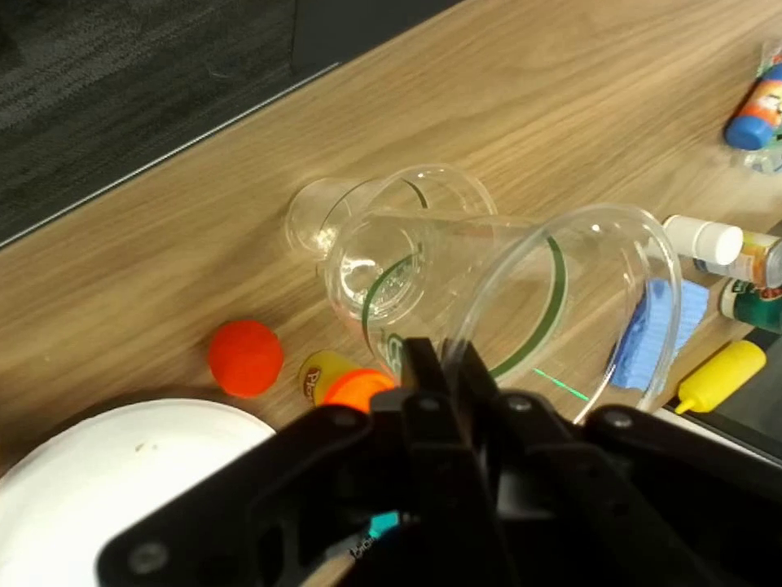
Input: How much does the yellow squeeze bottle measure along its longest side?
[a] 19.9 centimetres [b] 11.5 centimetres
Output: [b]
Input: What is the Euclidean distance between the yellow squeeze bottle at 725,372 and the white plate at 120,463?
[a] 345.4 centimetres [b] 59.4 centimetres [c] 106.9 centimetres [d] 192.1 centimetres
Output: [b]
